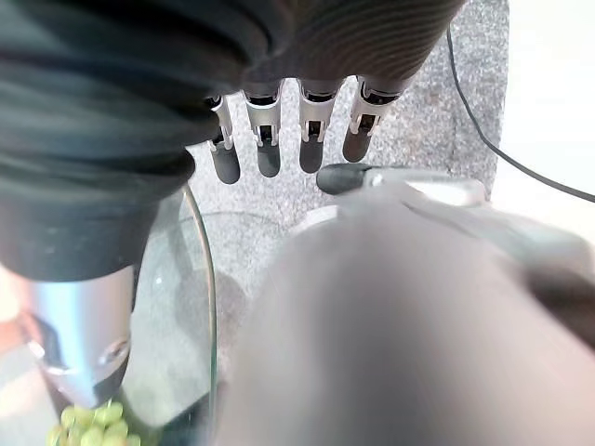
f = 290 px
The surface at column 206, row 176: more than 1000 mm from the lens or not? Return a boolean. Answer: false
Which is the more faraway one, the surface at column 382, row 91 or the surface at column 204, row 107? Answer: the surface at column 382, row 91
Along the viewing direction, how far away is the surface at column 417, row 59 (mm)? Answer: 73 mm
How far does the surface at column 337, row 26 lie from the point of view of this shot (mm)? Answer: 59 mm
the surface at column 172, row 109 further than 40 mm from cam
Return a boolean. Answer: true
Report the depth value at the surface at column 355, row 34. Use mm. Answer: 62 mm
